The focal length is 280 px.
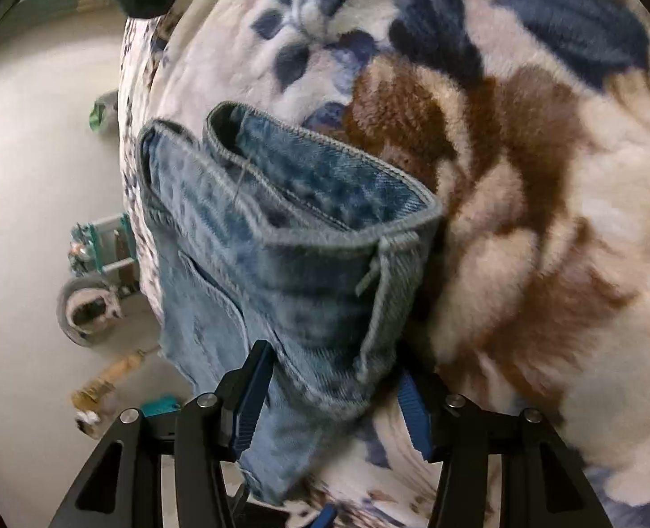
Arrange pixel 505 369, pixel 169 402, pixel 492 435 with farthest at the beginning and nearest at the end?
pixel 169 402, pixel 505 369, pixel 492 435

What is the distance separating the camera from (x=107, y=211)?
139.8 centimetres

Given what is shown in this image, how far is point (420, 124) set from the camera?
81 millimetres

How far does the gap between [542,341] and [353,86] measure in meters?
0.118

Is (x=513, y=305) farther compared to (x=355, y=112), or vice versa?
(x=355, y=112)

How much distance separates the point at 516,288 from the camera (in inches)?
2.87

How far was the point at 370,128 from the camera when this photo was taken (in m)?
0.096

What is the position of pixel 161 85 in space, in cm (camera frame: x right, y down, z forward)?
(-21.3, -23.4, 25.4)

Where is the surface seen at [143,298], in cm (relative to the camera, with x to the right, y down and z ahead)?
(-119.1, 21.1, 151.1)

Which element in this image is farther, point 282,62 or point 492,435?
point 282,62

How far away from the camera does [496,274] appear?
0.256ft

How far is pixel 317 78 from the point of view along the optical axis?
0.104m

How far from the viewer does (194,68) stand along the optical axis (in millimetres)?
184

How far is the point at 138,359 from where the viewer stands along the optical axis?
1.465 meters

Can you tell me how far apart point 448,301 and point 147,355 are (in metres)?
2.077

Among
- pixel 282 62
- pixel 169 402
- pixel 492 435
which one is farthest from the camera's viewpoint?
pixel 169 402

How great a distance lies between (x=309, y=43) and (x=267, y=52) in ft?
0.119

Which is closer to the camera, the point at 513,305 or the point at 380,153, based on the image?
the point at 513,305

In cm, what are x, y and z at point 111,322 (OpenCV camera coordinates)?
(-135.5, 35.1, 132.8)

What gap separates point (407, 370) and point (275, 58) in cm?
16.7

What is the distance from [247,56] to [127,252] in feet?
5.403

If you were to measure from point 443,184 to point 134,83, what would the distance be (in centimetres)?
65.9

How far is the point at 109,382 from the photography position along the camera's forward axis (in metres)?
1.292
